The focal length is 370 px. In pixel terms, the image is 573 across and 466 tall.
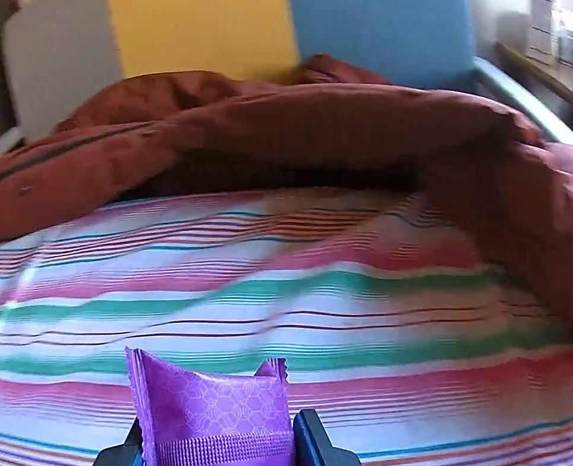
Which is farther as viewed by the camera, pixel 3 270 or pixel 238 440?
pixel 3 270

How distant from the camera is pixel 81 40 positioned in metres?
0.680

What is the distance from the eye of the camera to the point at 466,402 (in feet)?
0.504

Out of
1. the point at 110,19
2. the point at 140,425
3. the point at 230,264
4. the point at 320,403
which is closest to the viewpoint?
the point at 140,425

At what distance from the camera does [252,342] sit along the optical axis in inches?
7.36

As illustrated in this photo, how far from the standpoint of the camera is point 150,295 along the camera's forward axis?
221mm

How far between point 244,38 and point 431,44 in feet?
1.229

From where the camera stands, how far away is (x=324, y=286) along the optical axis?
209mm

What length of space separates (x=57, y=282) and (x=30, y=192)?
99mm

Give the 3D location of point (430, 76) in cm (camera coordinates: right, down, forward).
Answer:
(30.3, -33.7, 67.2)

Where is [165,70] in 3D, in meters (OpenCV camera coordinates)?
(-0.242, -0.369, 0.716)

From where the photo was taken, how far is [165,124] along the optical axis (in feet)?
0.937

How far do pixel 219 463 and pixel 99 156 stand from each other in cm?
27.7

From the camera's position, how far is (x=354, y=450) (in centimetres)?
14.2

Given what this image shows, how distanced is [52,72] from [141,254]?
79.1cm

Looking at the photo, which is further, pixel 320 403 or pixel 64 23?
pixel 64 23

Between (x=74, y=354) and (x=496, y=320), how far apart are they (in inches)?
10.17

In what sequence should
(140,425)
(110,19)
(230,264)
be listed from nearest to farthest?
(140,425) → (230,264) → (110,19)

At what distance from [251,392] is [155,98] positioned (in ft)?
1.225

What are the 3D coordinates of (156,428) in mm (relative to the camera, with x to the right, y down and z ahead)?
(-35, 52, 84)

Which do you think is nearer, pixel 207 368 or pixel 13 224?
pixel 207 368

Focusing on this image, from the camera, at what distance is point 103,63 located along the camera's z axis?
715 mm

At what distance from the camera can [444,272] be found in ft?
0.708
